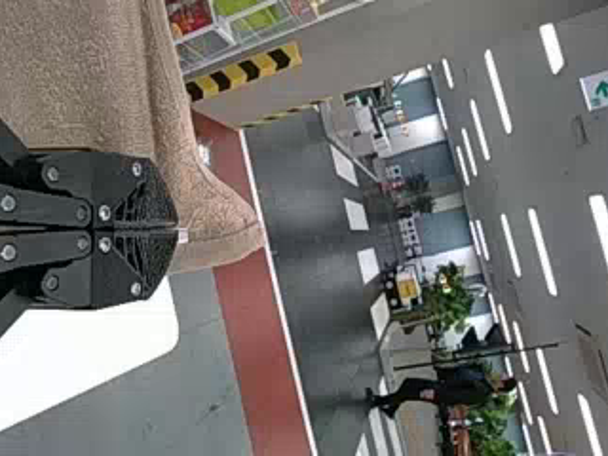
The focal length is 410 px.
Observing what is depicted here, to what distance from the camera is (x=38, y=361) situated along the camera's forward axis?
47.8cm

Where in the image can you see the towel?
(57, 76)

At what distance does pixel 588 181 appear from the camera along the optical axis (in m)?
3.689

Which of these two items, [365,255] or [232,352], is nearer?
[232,352]

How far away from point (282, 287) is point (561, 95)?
3.185m

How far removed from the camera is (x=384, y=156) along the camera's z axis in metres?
10.275

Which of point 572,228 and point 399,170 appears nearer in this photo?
point 572,228

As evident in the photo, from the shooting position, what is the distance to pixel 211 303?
2342mm

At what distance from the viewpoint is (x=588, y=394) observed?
5300 millimetres

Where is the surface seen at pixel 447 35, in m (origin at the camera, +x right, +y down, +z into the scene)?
(0.864, -1.161, 2.439)

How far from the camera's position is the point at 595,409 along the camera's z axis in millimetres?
5159

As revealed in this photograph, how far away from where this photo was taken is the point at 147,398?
1691 mm

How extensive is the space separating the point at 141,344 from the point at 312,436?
3.023 m

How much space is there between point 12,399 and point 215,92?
2304mm

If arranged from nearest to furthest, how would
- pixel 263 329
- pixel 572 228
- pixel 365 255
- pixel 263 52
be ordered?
pixel 263 52, pixel 263 329, pixel 572 228, pixel 365 255

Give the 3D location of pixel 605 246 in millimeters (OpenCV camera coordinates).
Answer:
(2692, 162, 3577)

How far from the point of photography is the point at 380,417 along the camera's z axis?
18.173 ft

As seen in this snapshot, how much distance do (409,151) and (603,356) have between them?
663.6cm
